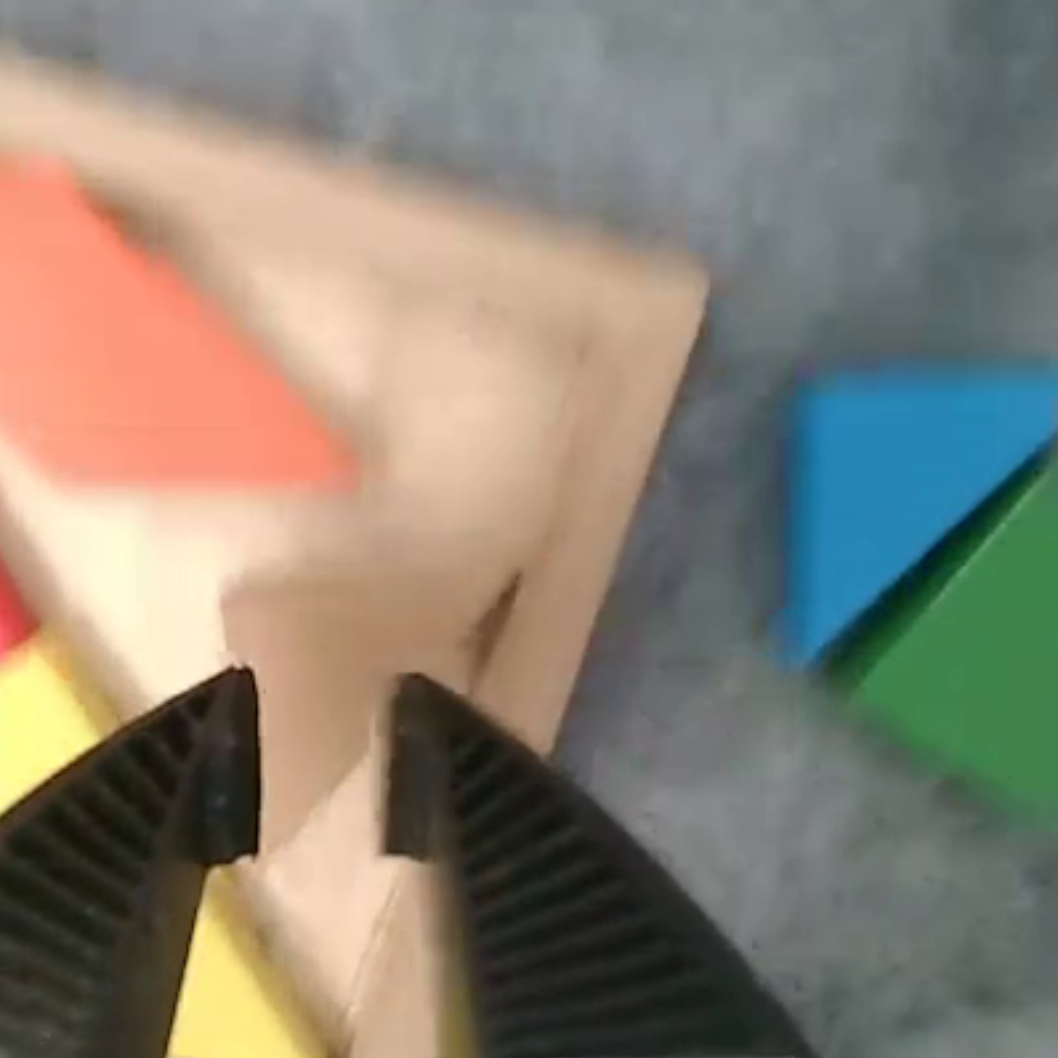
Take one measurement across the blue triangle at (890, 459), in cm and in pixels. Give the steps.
Real size ~ 2.4 cm
Edges: (819, 382), (952, 526)
Size in pixels = sqrt((952 - 819)**2 + (526 - 382)**2) = 196 px
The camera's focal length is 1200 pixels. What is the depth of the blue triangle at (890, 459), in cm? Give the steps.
Depth = focal length * real size / size in pixels = 1200 * 2.4 / 196 = 14.7 cm
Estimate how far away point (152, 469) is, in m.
0.144
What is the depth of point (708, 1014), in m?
0.083
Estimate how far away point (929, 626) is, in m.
0.146
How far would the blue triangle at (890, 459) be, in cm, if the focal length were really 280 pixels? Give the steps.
Depth = focal length * real size / size in pixels = 280 * 2.4 / 196 = 3.4 cm
